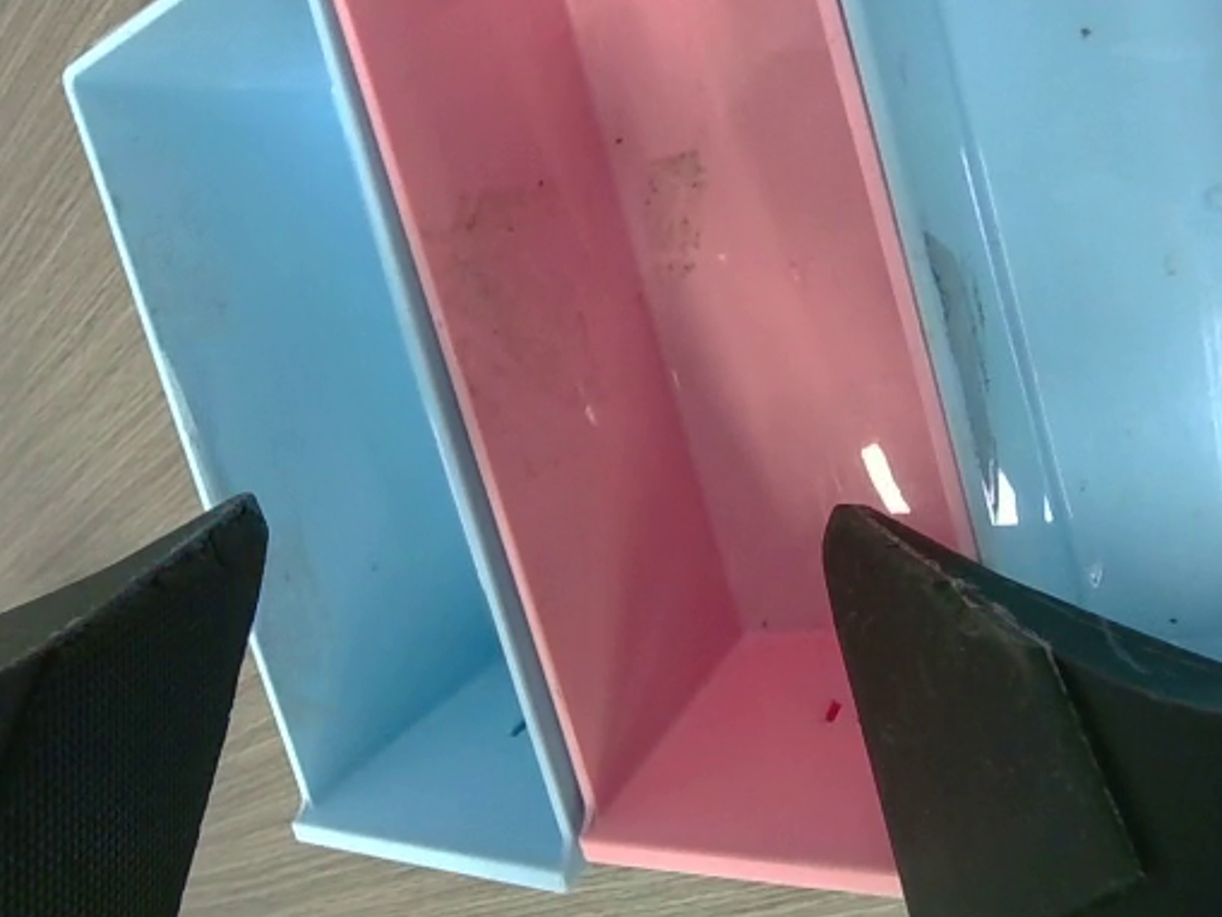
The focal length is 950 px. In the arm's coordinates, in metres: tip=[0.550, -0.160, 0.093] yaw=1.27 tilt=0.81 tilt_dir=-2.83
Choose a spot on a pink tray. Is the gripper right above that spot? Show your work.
Pink tray: at (591, 18)
Going straight down, the gripper lands at: (713, 417)
Error right in the image ≈ -0.029 m
Error up in the image ≈ 0.084 m
Image right, in the arm's axes = (cos(yaw), sin(yaw)) = (cos(1.27), sin(1.27)) = (0.296, 0.955)
Image up, in the arm's axes = (-sin(yaw), cos(yaw)) = (-0.955, 0.296)
Move = error right · image right + error up · image up = -0.029 · (0.296, 0.955) + 0.084 · (-0.955, 0.296) = (-0.089, -0.003) m
Target = tip + move = (0.550, -0.160) + (-0.089, -0.003) = (0.461, -0.163) m
Length of the move = √((-0.089)² + (-0.003)²) = 0.089 m
Lined up (within 0.02 m)? 0.089 ≥ 0.02, so no
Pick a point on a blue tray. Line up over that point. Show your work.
Blue tray: at (1093, 1)
Going straight down, the gripper lands at: (713, 417)
Error right in the image ≈ 0.064 m
Error up in the image ≈ 0.081 m
Image right, in the arm's axes = (cos(yaw), sin(yaw)) = (cos(1.27), sin(1.27)) = (0.296, 0.955)
Image up, in the arm's axes = (-sin(yaw), cos(yaw)) = (-0.955, 0.296)
Move = error right · image right + error up · image up = 0.064 · (0.296, 0.955) + 0.081 · (-0.955, 0.296) = (-0.058, 0.085) m
Target = tip + move = (0.550, -0.160) + (-0.058, 0.085) = (0.492, -0.075) m
Length of the move = √((-0.058)² + 0.085²) = 0.103 m
Lined up to begin with (within 0.02 m)? 0.103 ≥ 0.02, so no
